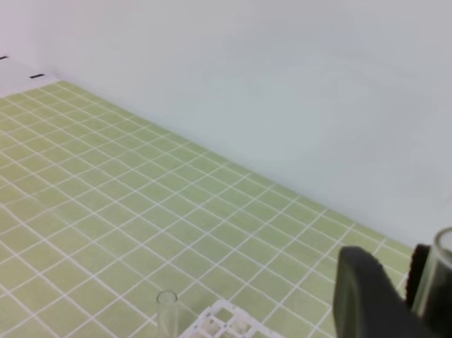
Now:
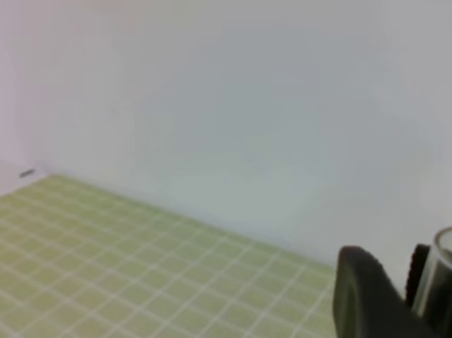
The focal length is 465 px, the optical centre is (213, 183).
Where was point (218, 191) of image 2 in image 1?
[224, 120]
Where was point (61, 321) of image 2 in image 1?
[65, 216]
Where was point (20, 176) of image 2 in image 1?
[30, 78]
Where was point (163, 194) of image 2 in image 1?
[171, 115]
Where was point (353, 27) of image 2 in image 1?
out of view
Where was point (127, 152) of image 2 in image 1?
[141, 68]
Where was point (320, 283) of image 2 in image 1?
[307, 216]
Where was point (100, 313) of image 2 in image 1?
[102, 214]
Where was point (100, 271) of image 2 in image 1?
[105, 178]
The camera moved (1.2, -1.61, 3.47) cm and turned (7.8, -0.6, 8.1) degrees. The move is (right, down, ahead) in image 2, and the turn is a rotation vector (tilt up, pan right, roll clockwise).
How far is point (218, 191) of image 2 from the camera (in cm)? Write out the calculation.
Same point in image 1: (224, 120)
Lens distortion: small
Corrected for the turn = (224, 120) rotated by (-7.8, 0.6, -8.1) degrees = (224, 182)
Shift in y = 182 − 191 = -9 px, too small to triangulate
Estimated depth ≈ 76.9 cm
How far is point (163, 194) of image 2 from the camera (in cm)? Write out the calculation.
Same point in image 1: (171, 115)
Lens distortion: small
Corrected for the turn = (171, 115) rotated by (-7.8, 0.6, -8.1) degrees = (172, 185)
Shift in x = 172 − 163 = 9 px, too small to triangulate
Estimated depth ≈ 85.0 cm
